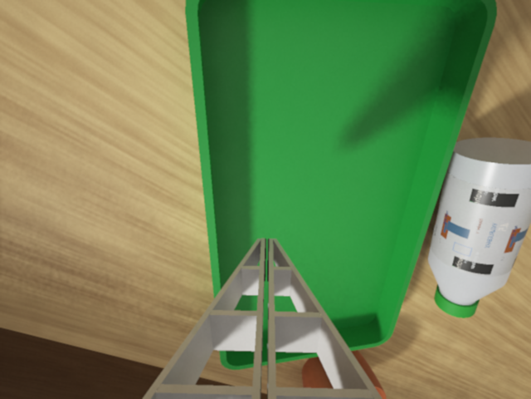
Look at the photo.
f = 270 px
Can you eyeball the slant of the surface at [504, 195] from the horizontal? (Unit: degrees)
32
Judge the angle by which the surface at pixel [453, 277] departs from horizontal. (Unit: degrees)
61
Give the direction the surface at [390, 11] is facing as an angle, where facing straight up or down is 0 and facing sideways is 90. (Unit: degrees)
0
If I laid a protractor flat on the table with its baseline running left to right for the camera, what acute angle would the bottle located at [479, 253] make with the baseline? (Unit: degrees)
83
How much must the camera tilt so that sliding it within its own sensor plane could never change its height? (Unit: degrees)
28
